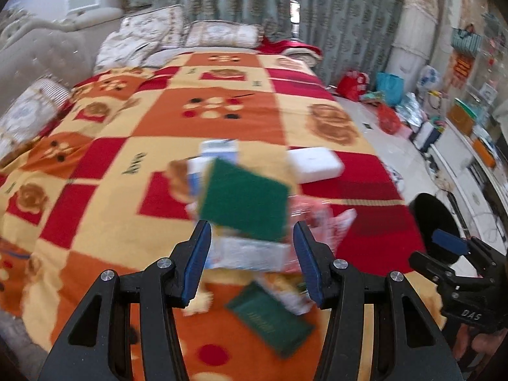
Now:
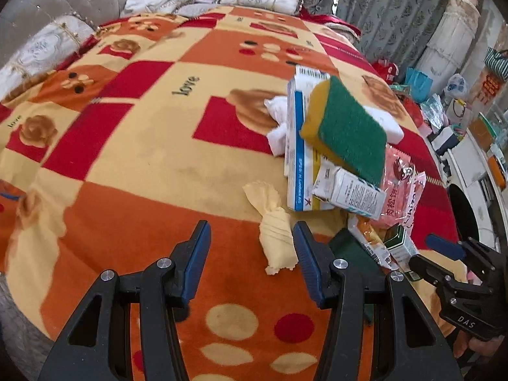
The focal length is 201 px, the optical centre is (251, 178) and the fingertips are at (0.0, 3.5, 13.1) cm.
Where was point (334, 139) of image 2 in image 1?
[219, 214]
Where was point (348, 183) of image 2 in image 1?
[241, 247]
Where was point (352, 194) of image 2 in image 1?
[245, 255]
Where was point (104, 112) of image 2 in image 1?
[77, 192]
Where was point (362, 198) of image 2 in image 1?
[257, 256]
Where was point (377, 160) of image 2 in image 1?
[271, 220]
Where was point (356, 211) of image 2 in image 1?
[252, 268]
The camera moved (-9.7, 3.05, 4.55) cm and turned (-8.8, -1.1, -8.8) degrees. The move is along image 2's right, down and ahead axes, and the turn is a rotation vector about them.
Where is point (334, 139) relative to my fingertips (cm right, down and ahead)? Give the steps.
Same point in image 1: (219, 214)
Lens distortion: too large to triangulate
Depth by eye ≈ 14.0 cm
Right of the camera ≈ 6.3 cm
Down from the camera ≈ -2.9 cm
Offset = (right, down, depth) - fingertips = (6.3, -2.9, 14.0) - (0.0, 3.5, 13.1) = (6.3, -6.4, 0.9) cm
Between the fingers? no
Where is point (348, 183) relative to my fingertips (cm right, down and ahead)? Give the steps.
Same point in image 1: (241, 247)
Lens distortion: too large to triangulate
Depth by eye ≈ 14.4 cm
Right of the camera ≈ 7.6 cm
Down from the camera ≈ 0.4 cm
Offset = (right, down, depth) - fingertips = (7.6, 0.4, 14.4) - (0.0, 3.5, 13.1) = (7.6, -3.1, 1.3) cm
Between the fingers? no
